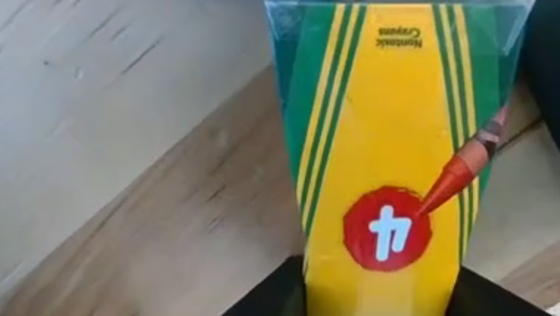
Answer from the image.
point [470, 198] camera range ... 7.5 cm
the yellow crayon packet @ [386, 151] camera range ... 7.4 cm
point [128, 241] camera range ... 10.1 cm
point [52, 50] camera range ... 8.6 cm
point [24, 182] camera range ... 9.6 cm
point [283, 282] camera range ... 8.7 cm
